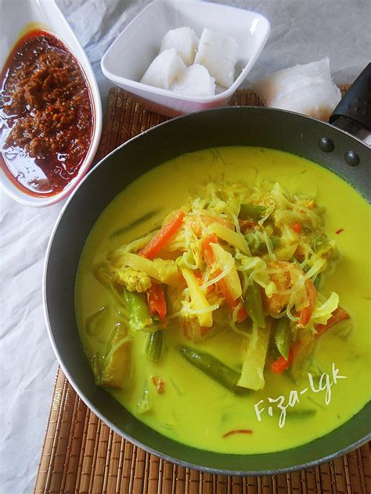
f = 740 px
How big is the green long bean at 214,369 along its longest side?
Somewhere around 5.2 centimeters.
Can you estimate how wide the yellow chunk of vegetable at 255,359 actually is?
Maybe 1.4 centimeters.
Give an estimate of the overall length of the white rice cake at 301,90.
Estimated 6.9 centimeters.
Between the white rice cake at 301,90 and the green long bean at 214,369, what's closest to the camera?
The green long bean, by the look of it.
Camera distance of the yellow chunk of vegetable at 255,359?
Maybe 47.1 centimeters.
